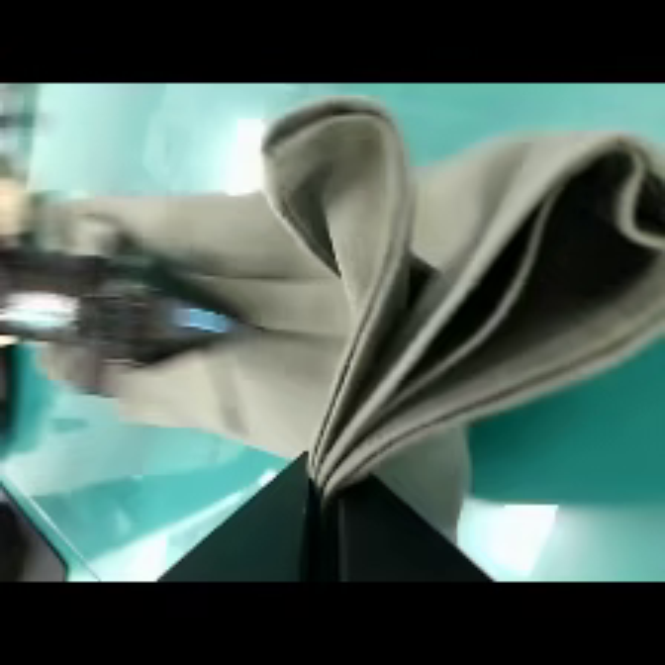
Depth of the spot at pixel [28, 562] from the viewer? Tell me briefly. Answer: 73.5 centimetres.
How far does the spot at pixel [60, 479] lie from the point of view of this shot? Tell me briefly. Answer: It's about 66.9 centimetres away.
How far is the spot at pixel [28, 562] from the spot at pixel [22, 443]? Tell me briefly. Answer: Best guess: 12.9 centimetres.
